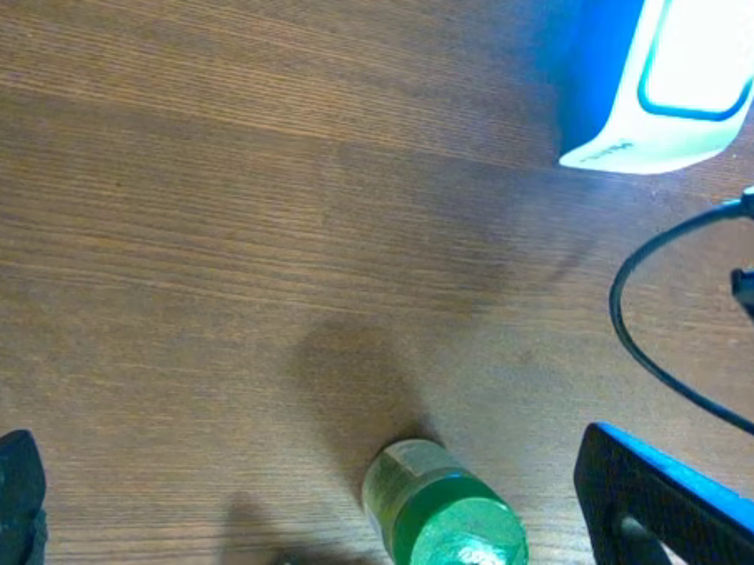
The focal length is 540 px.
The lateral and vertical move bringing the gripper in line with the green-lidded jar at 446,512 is 6.7cm to the right and 15.9cm down.
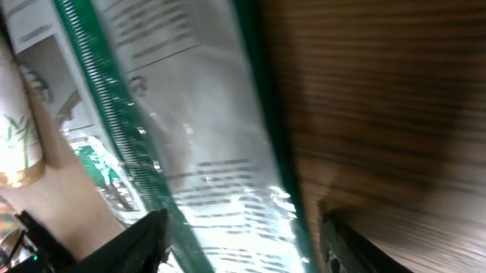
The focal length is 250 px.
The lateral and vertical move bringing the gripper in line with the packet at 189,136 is 2.2cm to the left and 2.6cm up.
